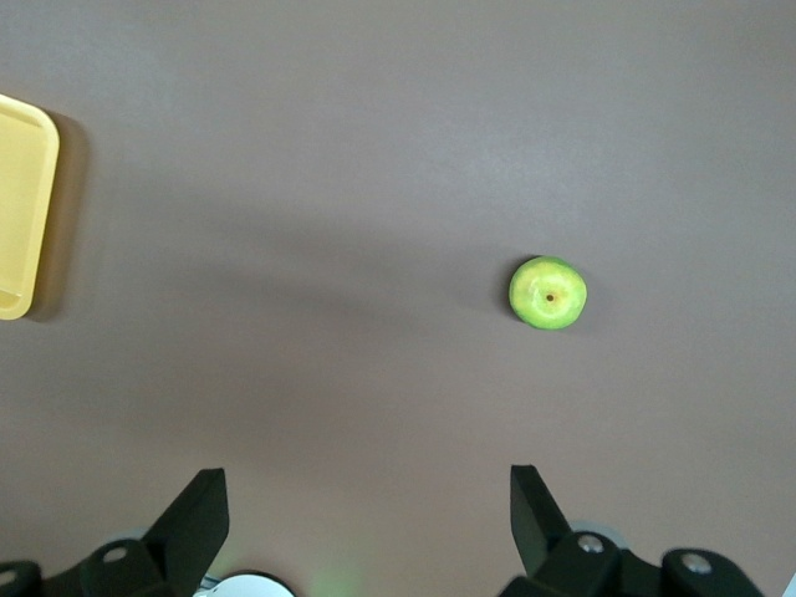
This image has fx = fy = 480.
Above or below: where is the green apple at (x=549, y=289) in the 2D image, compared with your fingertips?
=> The green apple at (x=549, y=289) appears above the fingertips in the 2D image.
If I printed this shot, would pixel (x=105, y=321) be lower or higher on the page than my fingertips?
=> In the shot, pixel (x=105, y=321) appears higher than the fingertips.
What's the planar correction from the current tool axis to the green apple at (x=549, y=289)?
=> It's 0.172 metres to the right and 0.031 metres up.
